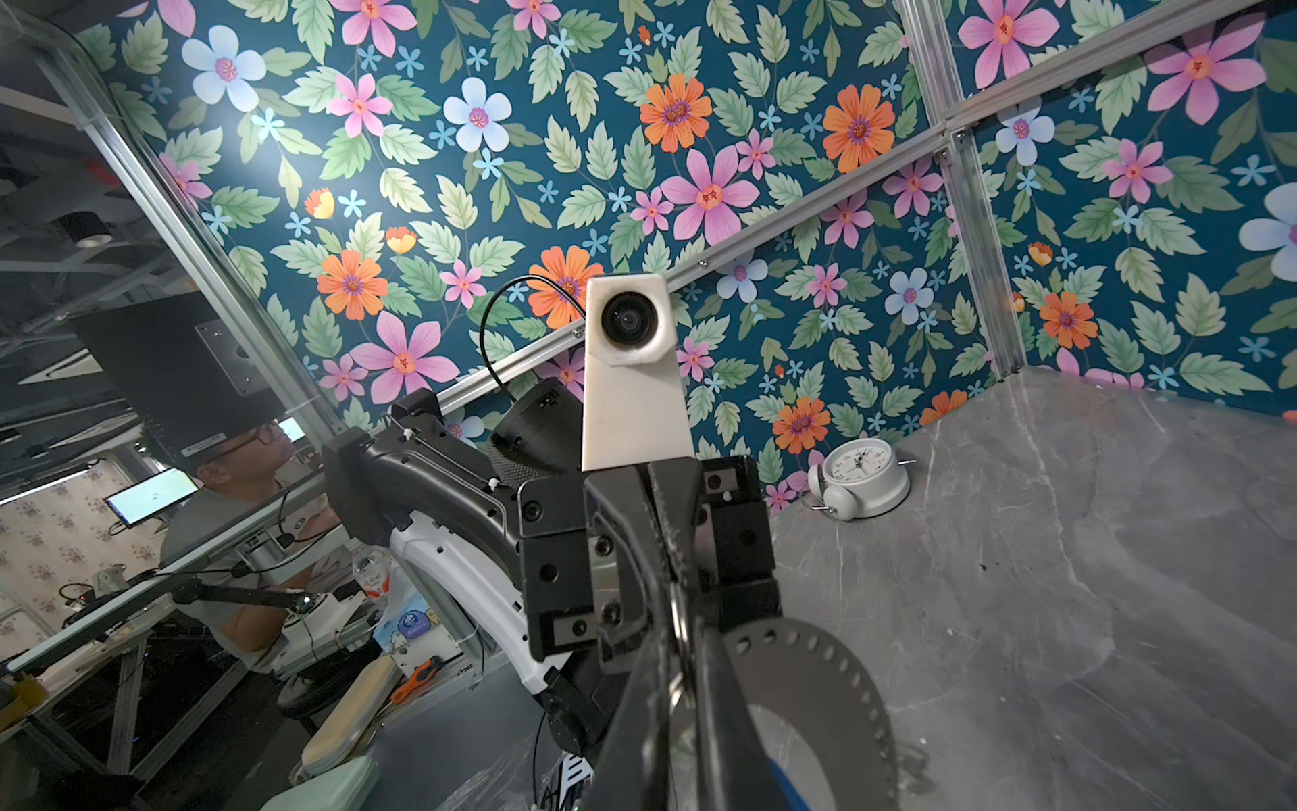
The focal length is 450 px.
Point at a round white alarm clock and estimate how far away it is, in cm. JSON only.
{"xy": [858, 482], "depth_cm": 62.7}
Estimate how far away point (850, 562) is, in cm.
57.9
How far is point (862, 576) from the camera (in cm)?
55.1
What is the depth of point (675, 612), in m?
0.099
